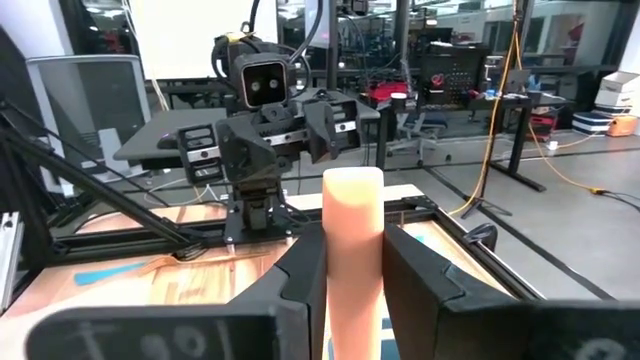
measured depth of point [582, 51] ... 171.4 inches
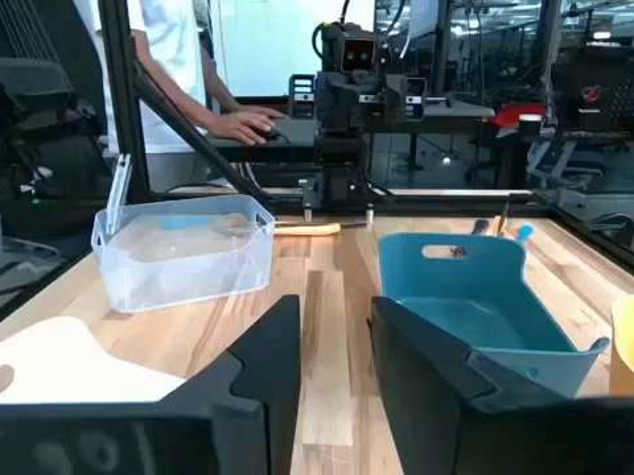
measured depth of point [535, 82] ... 111.7 inches
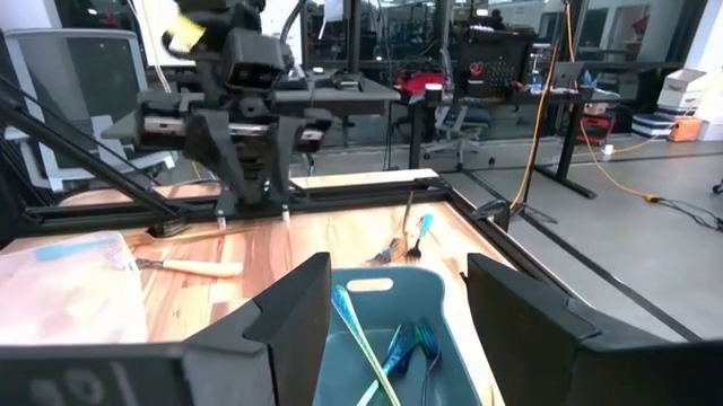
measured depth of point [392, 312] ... 15.1 inches
